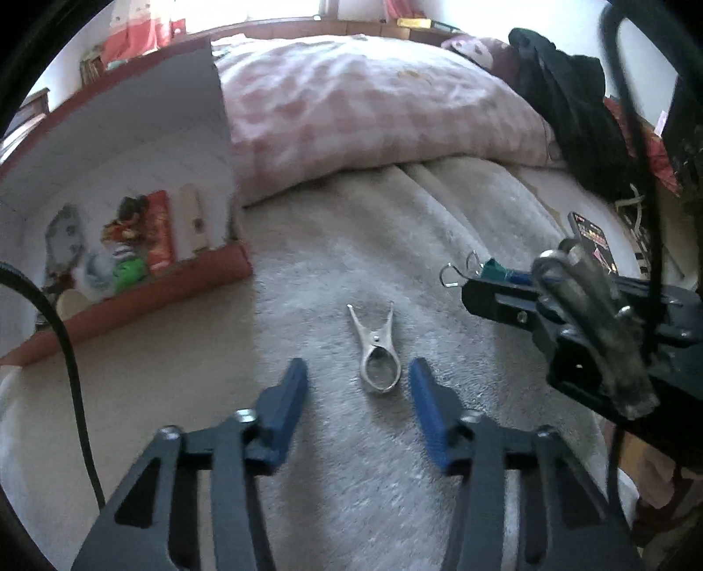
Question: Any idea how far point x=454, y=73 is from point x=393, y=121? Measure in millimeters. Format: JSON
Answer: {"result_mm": 184}

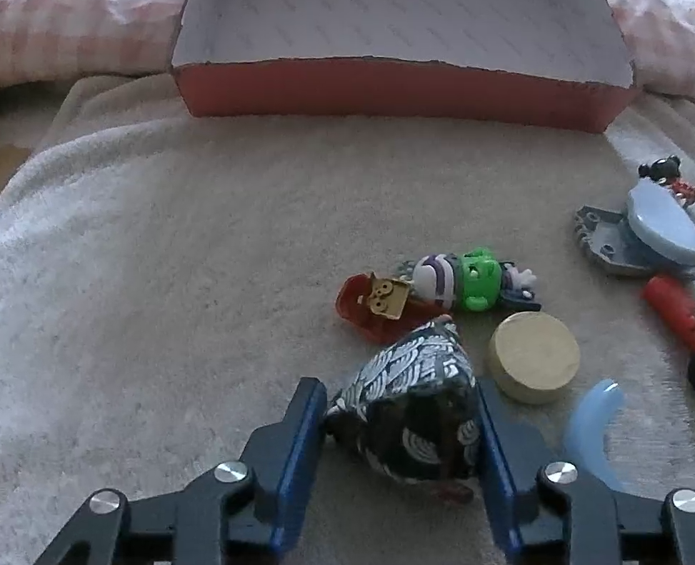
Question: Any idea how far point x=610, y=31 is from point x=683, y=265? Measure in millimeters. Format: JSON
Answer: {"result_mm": 189}

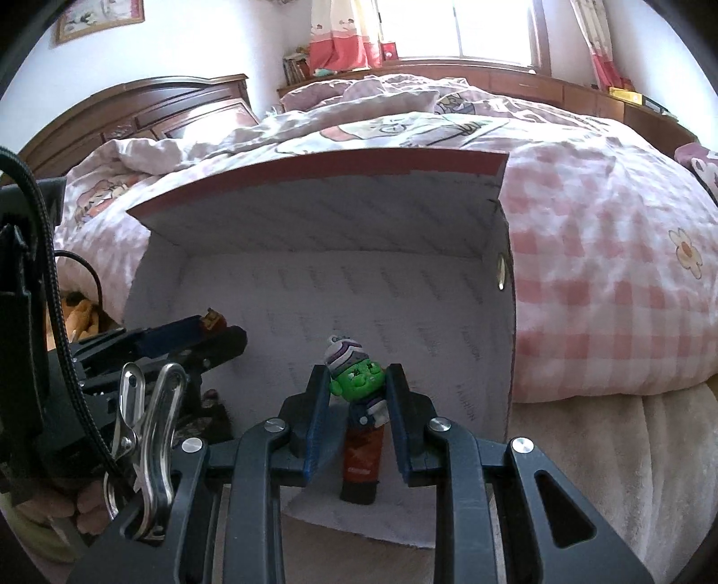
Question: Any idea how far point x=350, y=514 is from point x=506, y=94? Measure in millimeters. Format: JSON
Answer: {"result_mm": 2322}

